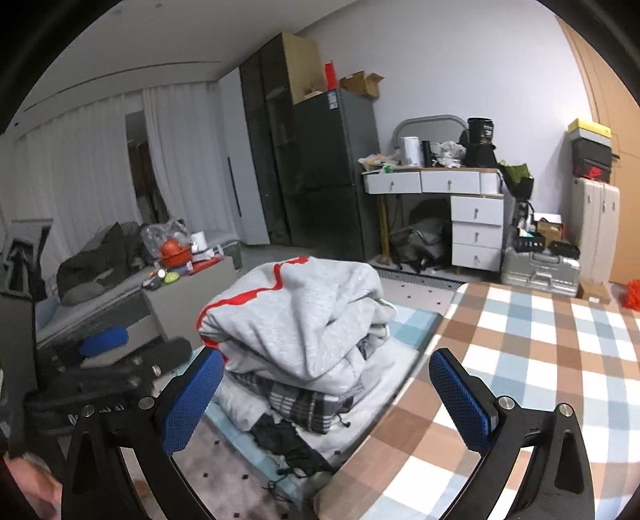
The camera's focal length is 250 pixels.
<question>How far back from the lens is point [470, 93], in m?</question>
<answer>1.142</answer>
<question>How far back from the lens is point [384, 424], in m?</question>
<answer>0.273</answer>
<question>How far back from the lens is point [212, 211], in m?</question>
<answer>2.500</answer>
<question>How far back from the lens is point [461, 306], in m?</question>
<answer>0.468</answer>
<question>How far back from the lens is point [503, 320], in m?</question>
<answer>0.390</answer>
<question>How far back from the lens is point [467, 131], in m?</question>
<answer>1.170</answer>
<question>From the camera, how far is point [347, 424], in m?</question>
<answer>0.300</answer>
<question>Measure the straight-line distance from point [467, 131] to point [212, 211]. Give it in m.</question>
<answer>2.529</answer>
